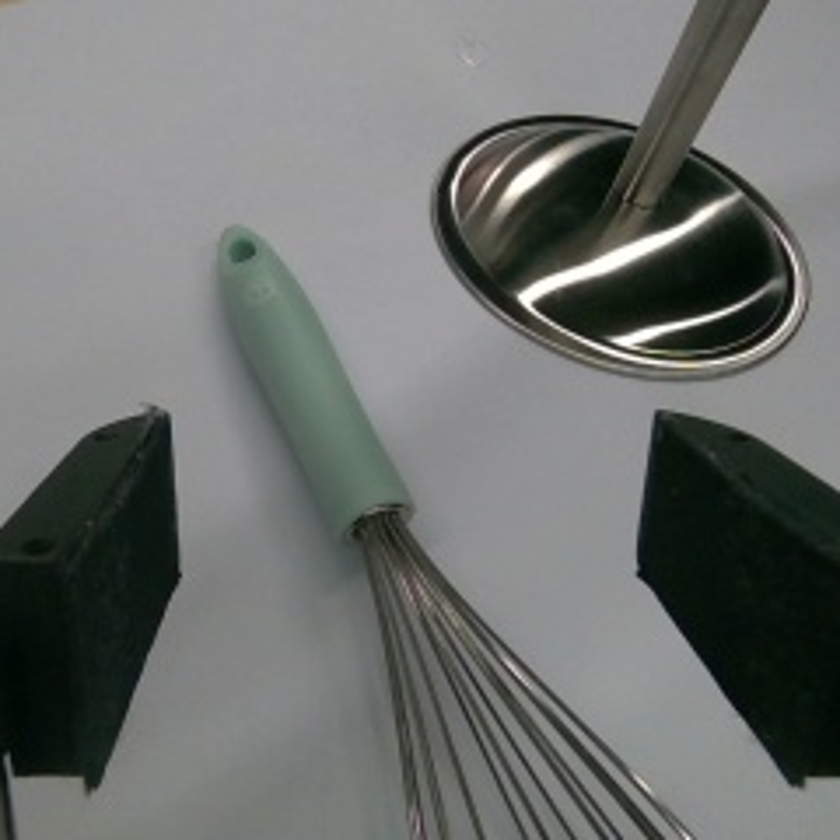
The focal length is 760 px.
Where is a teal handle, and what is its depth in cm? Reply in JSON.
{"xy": [358, 481], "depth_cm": 19.2}
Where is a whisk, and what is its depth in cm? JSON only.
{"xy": [512, 771], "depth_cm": 17.9}
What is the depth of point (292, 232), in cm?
28.1
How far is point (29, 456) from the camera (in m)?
0.217
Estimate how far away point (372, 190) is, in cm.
30.0
